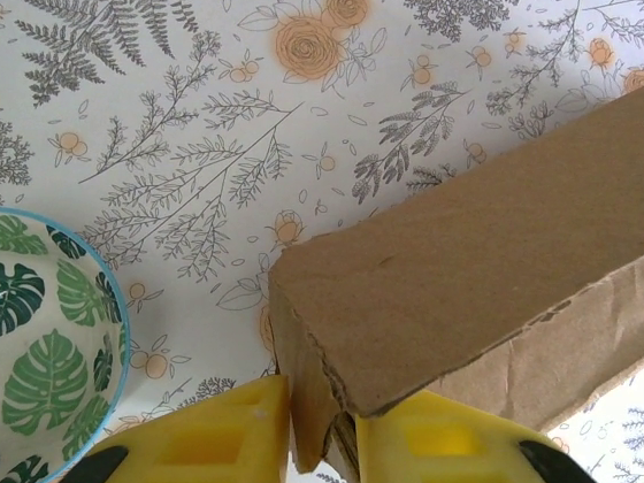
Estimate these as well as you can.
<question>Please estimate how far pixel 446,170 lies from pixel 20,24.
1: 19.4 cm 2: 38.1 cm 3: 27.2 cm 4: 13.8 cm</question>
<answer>3: 27.2 cm</answer>
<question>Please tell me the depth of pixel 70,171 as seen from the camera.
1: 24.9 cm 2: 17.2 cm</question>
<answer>1: 24.9 cm</answer>
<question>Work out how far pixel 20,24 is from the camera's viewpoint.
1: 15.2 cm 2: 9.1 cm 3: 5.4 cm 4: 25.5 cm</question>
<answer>4: 25.5 cm</answer>
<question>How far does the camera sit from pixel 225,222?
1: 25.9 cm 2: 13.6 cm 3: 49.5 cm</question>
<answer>1: 25.9 cm</answer>
